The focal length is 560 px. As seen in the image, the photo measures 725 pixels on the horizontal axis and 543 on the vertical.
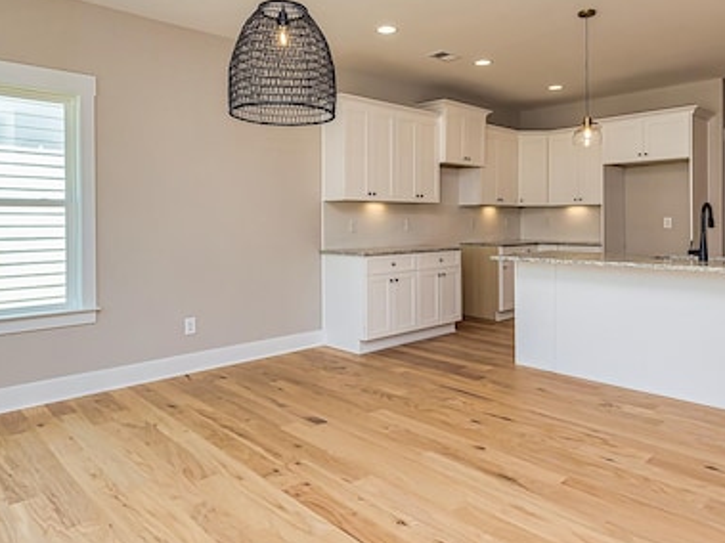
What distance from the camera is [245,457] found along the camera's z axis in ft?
9.58

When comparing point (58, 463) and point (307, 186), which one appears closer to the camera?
point (58, 463)

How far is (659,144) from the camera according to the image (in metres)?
5.65

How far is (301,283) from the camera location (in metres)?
5.19

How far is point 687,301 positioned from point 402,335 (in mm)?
2582

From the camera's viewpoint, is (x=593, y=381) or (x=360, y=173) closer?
(x=593, y=381)

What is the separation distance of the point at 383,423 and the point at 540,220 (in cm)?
490

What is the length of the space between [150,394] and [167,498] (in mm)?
1575

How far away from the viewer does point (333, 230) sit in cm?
543

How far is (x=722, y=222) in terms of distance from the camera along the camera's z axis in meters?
5.81

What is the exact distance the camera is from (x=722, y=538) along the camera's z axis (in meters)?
2.09

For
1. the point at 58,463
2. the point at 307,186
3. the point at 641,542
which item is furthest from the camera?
the point at 307,186

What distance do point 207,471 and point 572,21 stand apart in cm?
385

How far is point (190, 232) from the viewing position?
4.42m

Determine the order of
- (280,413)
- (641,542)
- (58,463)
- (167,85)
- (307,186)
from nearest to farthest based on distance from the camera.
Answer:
(641,542), (58,463), (280,413), (167,85), (307,186)

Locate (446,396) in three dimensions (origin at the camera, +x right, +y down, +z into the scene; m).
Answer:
(0.57, 0.82, 3.80)

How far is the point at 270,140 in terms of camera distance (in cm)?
483

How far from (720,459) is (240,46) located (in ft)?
9.72

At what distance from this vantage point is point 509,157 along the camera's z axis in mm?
6897

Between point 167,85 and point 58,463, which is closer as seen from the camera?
point 58,463

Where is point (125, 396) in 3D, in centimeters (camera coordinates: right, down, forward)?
(-159, 83, 396)

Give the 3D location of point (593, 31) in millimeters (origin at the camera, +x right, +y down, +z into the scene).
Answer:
(1829, -1897, 4215)

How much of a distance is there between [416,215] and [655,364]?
308 centimetres
